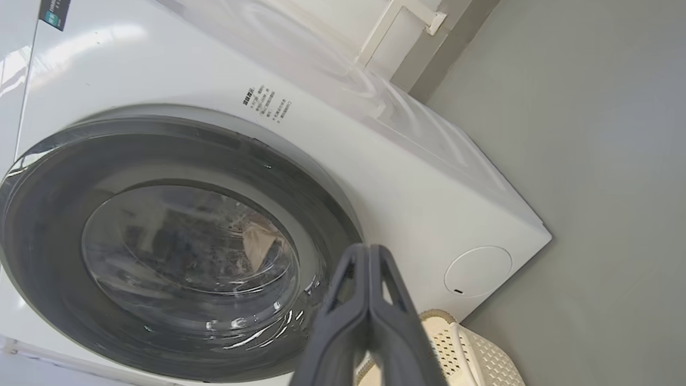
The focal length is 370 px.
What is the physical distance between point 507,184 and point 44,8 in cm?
64.4

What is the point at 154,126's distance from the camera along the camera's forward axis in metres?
0.361

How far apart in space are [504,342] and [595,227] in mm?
213

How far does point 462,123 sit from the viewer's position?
3.065 feet

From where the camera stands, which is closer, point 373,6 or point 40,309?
point 40,309

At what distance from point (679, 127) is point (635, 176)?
0.079 m

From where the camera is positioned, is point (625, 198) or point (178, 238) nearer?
point (625, 198)

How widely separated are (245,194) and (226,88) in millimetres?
114

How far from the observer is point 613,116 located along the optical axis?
0.548 meters

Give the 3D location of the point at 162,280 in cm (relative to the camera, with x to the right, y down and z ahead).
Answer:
(-28.7, 14.0, 59.7)

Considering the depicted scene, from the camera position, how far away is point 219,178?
403 millimetres

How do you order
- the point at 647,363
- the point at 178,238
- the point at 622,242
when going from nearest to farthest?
the point at 647,363, the point at 622,242, the point at 178,238

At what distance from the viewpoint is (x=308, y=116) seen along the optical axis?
0.405m

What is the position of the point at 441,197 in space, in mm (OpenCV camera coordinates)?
(127, 6, 473)

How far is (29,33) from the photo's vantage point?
35.5 cm

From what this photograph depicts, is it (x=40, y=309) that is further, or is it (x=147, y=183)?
(x=40, y=309)

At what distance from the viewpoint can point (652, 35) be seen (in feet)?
1.781

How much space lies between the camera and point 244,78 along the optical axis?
0.384 m

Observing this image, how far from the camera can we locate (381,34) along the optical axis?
1072 millimetres

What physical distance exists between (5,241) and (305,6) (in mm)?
920

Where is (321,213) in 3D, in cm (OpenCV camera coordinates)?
(-2.3, 2.4, 42.0)

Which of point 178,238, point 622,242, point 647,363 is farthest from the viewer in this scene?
point 178,238

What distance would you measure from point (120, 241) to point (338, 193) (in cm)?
31.4
